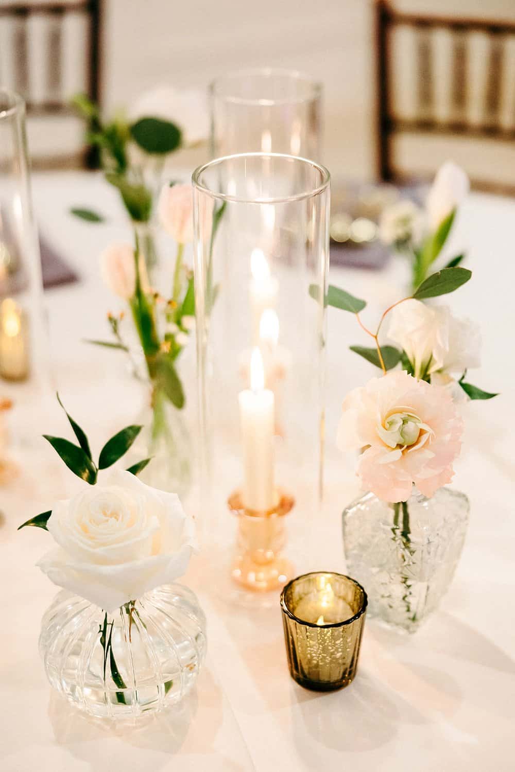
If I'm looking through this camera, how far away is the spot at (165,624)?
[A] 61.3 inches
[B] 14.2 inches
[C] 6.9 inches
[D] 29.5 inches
D
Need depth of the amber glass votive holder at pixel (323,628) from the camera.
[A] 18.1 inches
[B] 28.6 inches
B
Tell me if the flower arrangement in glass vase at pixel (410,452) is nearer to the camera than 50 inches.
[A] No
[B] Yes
B
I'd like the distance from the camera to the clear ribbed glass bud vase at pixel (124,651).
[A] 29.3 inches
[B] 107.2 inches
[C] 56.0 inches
A
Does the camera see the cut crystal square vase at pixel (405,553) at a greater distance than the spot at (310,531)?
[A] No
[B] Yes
A
